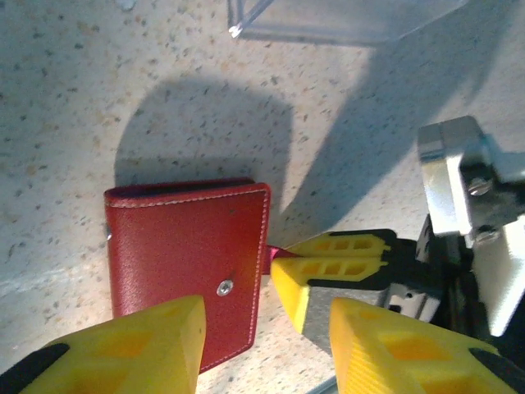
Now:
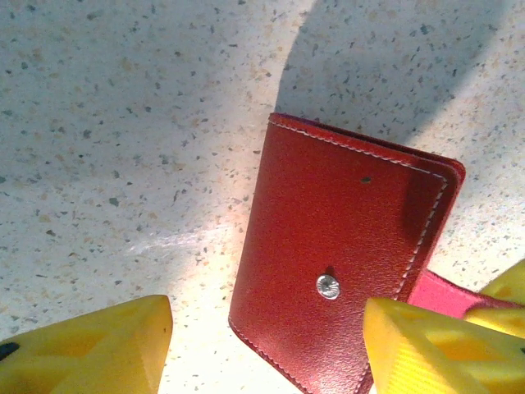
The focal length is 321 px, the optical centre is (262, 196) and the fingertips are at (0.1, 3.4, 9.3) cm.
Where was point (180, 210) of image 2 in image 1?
[18, 266]
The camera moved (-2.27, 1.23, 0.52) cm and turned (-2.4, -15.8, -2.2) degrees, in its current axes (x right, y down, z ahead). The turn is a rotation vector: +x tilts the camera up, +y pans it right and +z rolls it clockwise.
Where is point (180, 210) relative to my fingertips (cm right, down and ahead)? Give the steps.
Match in image 1: (18, 266)
Lens distortion: small
With the camera's turn undone = (18, 266) rotated by (2.4, 15.8, 2.2) degrees = (135, 236)
Parallax in x = 135 - 180 = -45 px
Pixels from centre = 135 - 262 = -127 px
Depth = (focal length * move right - pixels from centre * move ahead) / parallax = (321 * (-2.27) - (-127) * 0.52) / (-45) = (-728.67 - (-66.04)) / (-45) = -662.63 / (-45) = 14.7 cm
Right of the camera = (x - centre x) * depth / focal length = (180 - 262) * 14.7 / 321 = -3.8 cm
Down from the camera = (y - centre y) * depth / focal length = (210 - 196) * 14.7 / 321 = 0.6 cm
From the fingertips = (right, down, depth) - fingertips = (-3.8, 0.6, 14.7) - (0.1, 3.4, 9.3) = (-3.9, -2.8, 5.4) cm
Between the fingers? no
